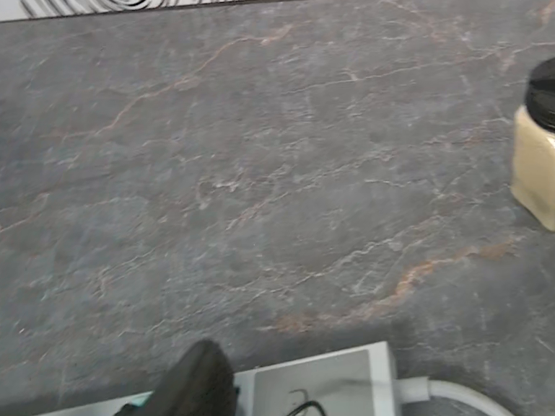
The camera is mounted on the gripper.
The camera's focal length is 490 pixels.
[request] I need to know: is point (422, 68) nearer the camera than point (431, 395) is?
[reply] No
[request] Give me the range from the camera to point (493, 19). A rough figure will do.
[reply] About 452mm.
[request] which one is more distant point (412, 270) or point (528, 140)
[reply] Point (412, 270) is farther.
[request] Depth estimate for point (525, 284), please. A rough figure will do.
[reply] 300mm from the camera.
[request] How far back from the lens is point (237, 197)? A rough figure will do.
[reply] Depth: 441mm.
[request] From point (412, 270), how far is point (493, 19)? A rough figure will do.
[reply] ~281mm
